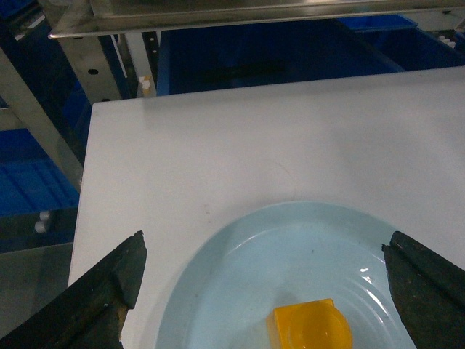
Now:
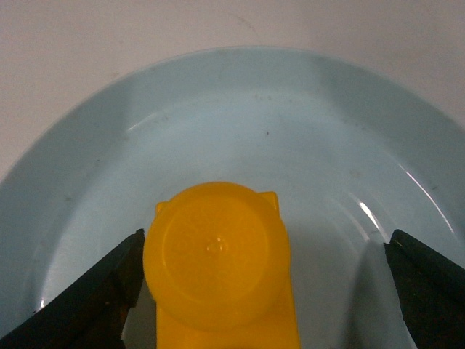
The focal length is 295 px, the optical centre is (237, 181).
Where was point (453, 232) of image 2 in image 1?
hidden
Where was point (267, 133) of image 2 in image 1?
[312, 250]
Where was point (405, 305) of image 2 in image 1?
on the gripper
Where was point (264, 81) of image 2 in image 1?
[308, 217]
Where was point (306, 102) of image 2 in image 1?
[334, 229]
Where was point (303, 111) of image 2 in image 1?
[333, 236]
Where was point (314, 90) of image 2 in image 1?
[338, 223]
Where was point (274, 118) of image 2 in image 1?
[315, 240]
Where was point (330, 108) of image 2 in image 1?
[349, 234]
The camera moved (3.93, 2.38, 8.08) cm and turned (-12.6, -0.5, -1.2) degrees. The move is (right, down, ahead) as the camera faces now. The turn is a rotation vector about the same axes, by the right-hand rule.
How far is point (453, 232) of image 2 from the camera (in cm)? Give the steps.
In image 1: hidden, so can't triangulate
Depth ≈ 10.4 cm
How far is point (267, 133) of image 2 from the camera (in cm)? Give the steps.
In image 1: (312, 250)
Lens distortion: small
Without the rotation = (312, 250) rotated by (12.6, 0.5, 1.2) degrees = (312, 186)
Parallax in y = 186 − 133 = 53 px
Pixels from centre = 186 − 181 = 5 px
Depth = (focal length × move down − pixels from centre × move ahead) / parallax = (295 × 2.38 − 5 × 8.08) / 53 = (702.1 − 40.4) / 53 = 661.7 / 53 = 12.5 cm
